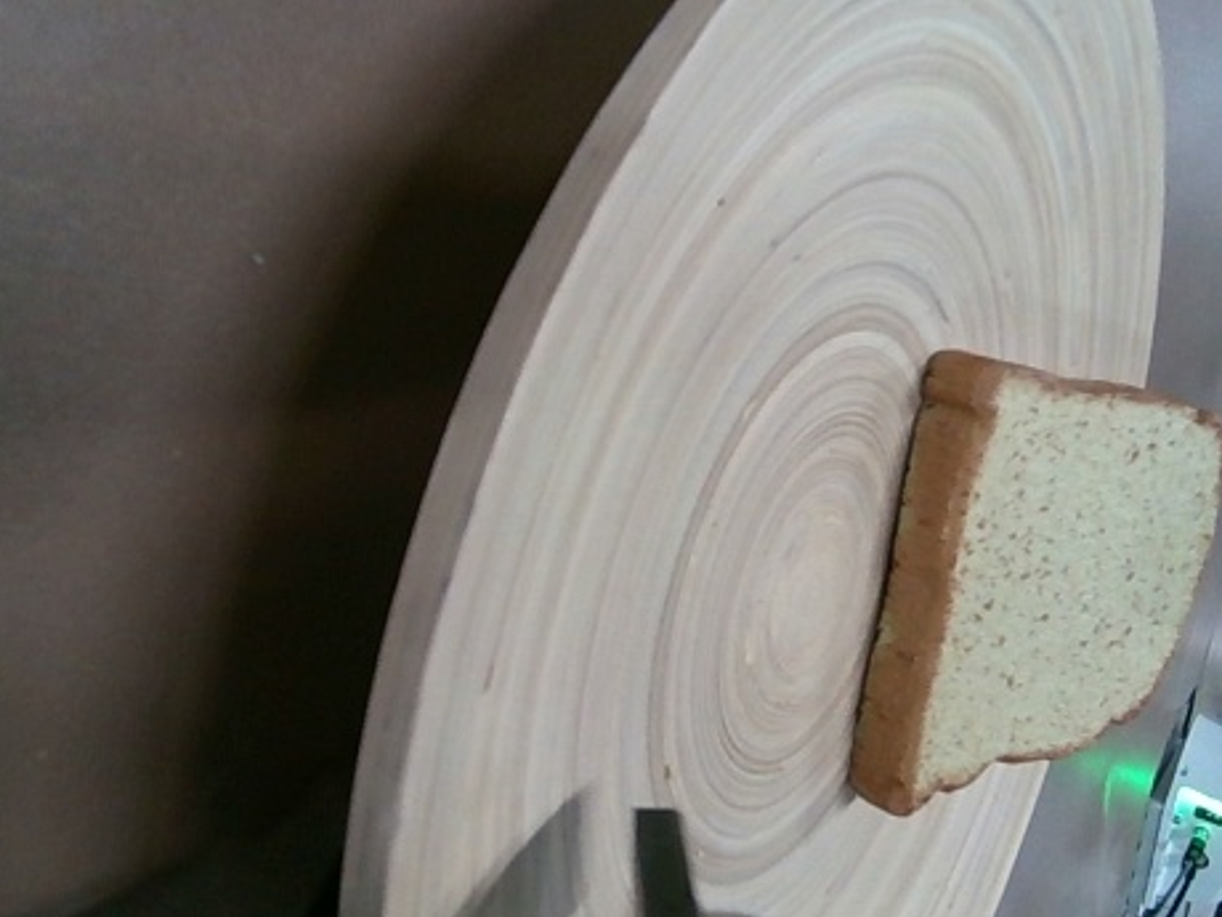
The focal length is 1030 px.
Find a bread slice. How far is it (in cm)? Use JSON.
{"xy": [1061, 498], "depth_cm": 26.8}
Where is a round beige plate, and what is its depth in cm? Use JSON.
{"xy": [877, 152], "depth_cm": 18.8}
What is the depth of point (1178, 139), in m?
0.477
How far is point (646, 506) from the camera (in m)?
0.163
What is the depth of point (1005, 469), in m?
0.250
